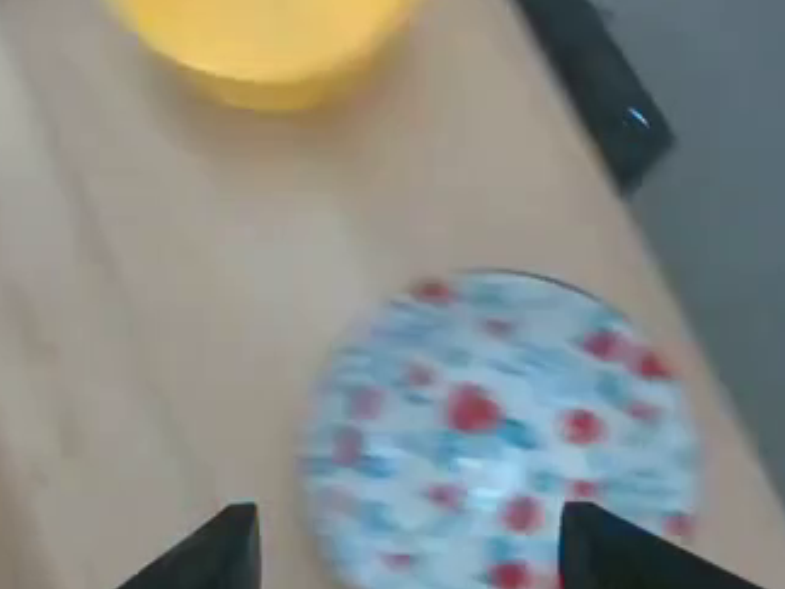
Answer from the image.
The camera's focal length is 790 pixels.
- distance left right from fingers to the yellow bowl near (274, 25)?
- Left by 3.4 centimeters
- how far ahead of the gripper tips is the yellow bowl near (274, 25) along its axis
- 23.7 centimeters
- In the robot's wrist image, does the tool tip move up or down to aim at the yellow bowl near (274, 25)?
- Up
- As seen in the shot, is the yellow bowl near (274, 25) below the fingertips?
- No
